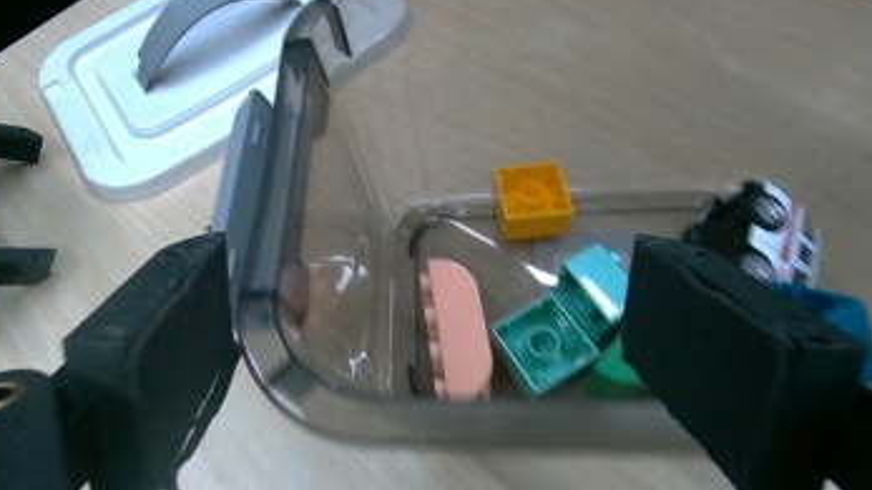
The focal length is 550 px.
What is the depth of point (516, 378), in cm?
22.9
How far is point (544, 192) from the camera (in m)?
0.267
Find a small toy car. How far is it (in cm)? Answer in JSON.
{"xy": [762, 232], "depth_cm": 21.6}
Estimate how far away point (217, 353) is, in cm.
8.8
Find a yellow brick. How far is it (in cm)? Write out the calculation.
Location: (534, 199)
Edge pixels: (528, 163), (539, 240)
Size in the image = sqrt((539 - 528)^2 + (240 - 163)^2) = 78 px
Actual size: about 3.8 cm
Distance from the camera = focal length * actual size / size in the image = 550 * 3.8 / 78 = 26.8 cm
